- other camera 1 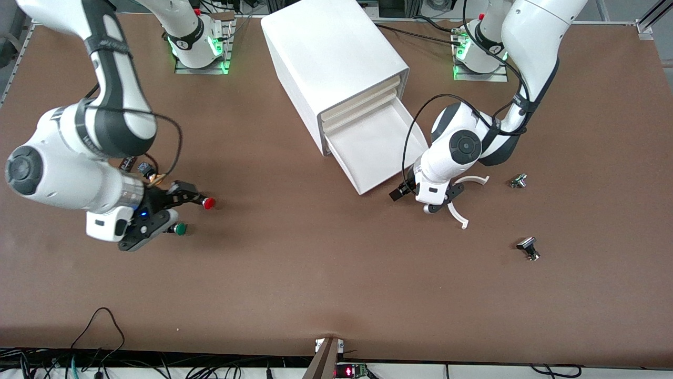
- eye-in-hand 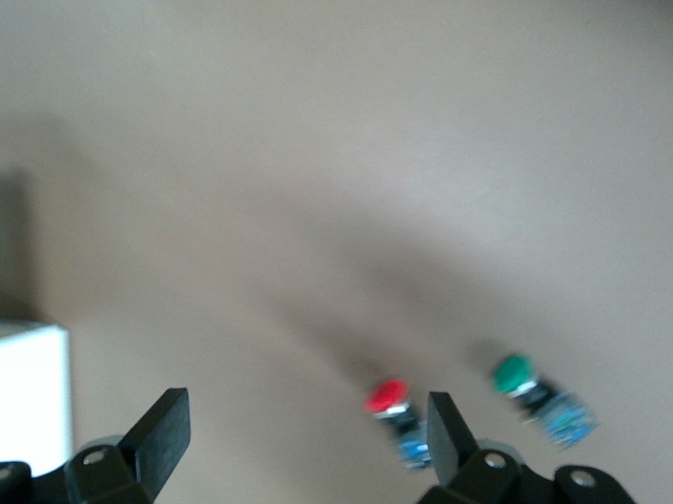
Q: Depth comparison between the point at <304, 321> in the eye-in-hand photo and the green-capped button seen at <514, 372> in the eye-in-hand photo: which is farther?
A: Of the point at <304, 321> in the eye-in-hand photo and the green-capped button seen at <514, 372> in the eye-in-hand photo, the one with the larger depth is the point at <304, 321> in the eye-in-hand photo.
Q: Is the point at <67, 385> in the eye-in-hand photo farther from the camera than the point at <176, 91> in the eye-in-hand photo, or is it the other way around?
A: Comparing the point at <67, 385> in the eye-in-hand photo with the point at <176, 91> in the eye-in-hand photo, the object at greater depth is the point at <67, 385> in the eye-in-hand photo.
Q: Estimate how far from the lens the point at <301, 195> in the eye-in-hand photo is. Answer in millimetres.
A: The point at <301, 195> in the eye-in-hand photo appears at a camera distance of 401 mm.
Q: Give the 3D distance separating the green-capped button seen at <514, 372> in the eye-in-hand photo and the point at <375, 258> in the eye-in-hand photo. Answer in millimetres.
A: As the crow flies, the green-capped button seen at <514, 372> in the eye-in-hand photo to the point at <375, 258> in the eye-in-hand photo is 158 mm.
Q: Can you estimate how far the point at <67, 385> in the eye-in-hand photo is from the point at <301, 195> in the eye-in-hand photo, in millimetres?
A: Measured in 3D, the distance from the point at <301, 195> in the eye-in-hand photo to the point at <67, 385> in the eye-in-hand photo is 376 mm.
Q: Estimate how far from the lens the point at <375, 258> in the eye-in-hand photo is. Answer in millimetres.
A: Relative to the camera, the point at <375, 258> in the eye-in-hand photo sits at a depth of 390 mm.
